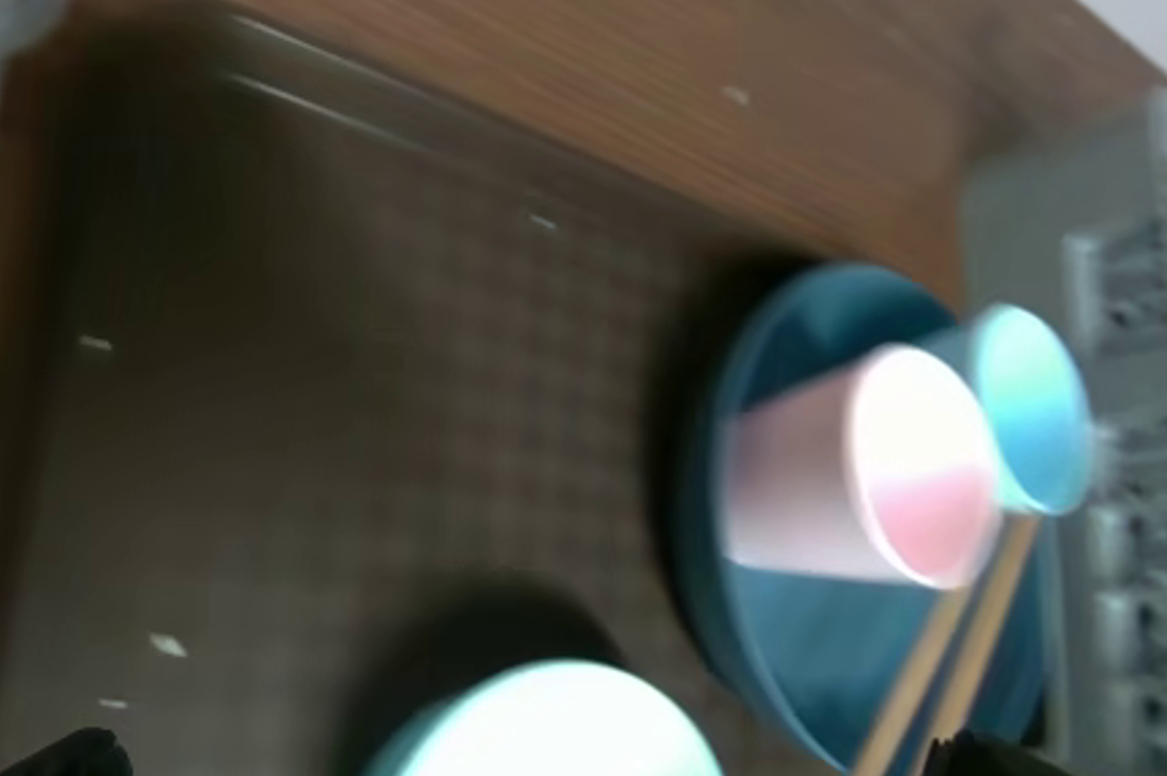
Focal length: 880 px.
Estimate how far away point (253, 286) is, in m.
0.26
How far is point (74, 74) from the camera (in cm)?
24.2
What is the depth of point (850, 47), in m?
0.46
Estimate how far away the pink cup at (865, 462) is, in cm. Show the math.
Actual span ≈ 7.4 cm
Opposite edges: (854, 579), (877, 349)
Span in pixels = √((877 − 854)² + (579 − 349)²) = 231 px
Distance from the camera = focal length × actual span / span in pixels = 880 × 7.4 / 231 = 28.2 cm
